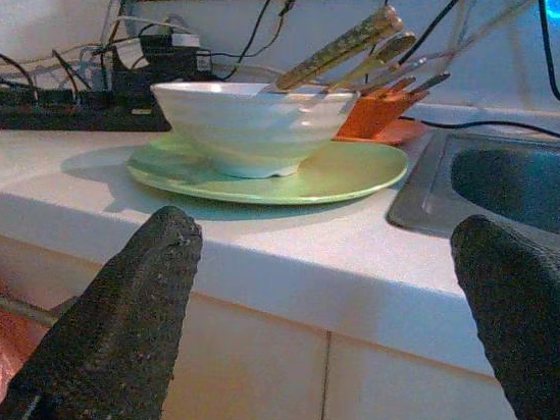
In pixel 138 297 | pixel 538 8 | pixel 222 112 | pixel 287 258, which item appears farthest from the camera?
pixel 538 8

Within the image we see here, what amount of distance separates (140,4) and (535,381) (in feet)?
3.084

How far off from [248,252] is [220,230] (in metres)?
0.028

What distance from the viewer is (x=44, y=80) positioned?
27.98 inches

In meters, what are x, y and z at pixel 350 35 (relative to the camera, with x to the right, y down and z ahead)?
(0.034, -0.085, 0.195)

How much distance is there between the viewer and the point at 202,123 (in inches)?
10.75

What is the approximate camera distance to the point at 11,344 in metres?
0.326

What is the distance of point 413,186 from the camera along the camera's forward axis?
322 mm

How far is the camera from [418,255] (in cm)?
20.8

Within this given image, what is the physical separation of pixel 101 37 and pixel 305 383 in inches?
31.70

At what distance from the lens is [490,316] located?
3.28 inches

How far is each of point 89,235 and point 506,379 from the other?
0.805ft

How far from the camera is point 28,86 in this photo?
57.8 cm

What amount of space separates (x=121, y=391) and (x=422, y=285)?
0.146m

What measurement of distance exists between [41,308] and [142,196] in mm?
119

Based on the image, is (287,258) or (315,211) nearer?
(287,258)

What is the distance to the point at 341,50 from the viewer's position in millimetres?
203

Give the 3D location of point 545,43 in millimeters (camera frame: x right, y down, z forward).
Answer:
(352, -222, 524)

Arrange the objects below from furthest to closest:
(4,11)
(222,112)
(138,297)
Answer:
(4,11) → (222,112) → (138,297)

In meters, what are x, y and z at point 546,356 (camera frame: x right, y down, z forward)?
(0.043, 0.024, 0.065)

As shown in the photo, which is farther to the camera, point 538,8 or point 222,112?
point 538,8

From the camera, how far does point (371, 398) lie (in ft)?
0.693
